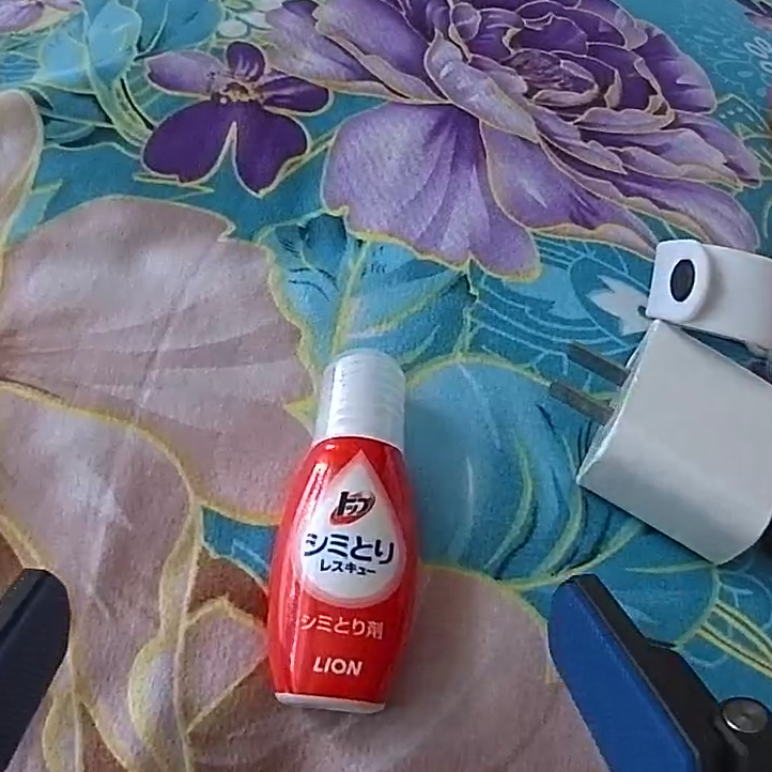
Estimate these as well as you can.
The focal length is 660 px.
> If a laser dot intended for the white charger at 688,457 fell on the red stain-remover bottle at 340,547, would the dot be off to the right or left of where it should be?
Left
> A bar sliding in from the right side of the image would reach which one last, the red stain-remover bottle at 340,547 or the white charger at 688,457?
The red stain-remover bottle
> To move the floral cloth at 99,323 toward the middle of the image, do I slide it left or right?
Right
